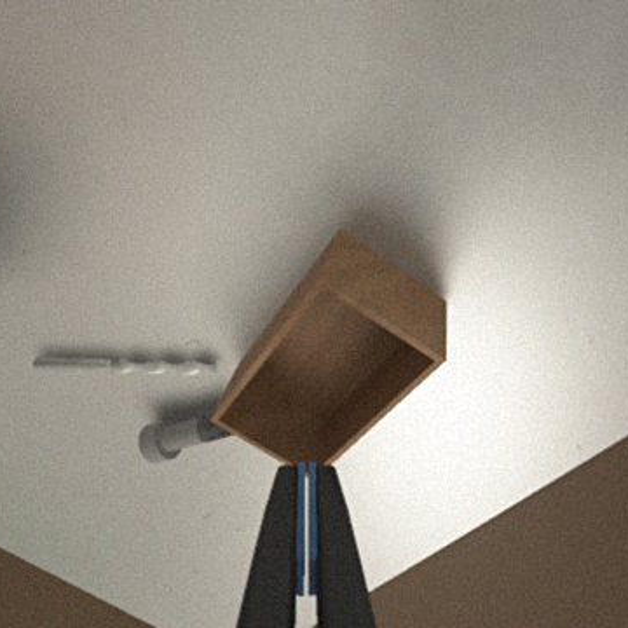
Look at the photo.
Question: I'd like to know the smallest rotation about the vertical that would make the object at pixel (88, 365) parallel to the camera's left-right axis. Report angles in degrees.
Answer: 8

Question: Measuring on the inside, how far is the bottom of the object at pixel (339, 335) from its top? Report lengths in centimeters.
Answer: 2.6

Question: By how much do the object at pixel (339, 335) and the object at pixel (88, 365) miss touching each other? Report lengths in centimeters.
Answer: 0.8

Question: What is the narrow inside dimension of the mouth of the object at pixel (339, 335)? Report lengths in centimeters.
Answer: 3.5

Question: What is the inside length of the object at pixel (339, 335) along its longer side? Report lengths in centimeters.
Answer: 6.2

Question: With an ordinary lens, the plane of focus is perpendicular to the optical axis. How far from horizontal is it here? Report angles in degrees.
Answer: 36

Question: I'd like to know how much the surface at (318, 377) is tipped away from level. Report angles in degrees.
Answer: 0

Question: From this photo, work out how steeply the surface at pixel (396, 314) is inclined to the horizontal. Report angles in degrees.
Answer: 89

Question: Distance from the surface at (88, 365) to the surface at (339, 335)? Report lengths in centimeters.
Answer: 9.7

